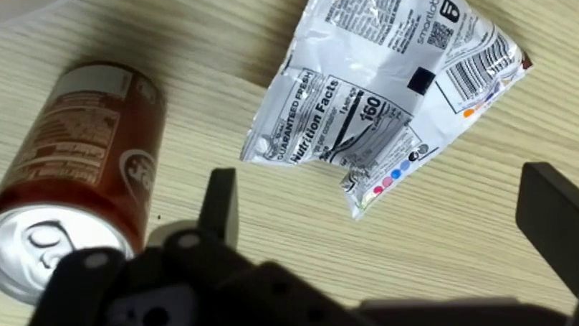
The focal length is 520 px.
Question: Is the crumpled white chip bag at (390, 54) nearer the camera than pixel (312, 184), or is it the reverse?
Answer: The crumpled white chip bag at (390, 54).

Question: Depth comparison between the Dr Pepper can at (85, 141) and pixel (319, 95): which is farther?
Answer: Pixel (319, 95).

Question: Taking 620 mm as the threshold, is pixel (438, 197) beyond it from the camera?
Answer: Nope.

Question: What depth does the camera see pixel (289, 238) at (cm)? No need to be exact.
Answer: 34 cm.

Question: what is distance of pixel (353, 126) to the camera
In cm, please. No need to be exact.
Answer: 25 cm.

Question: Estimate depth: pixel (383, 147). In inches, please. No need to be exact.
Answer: 9 in.

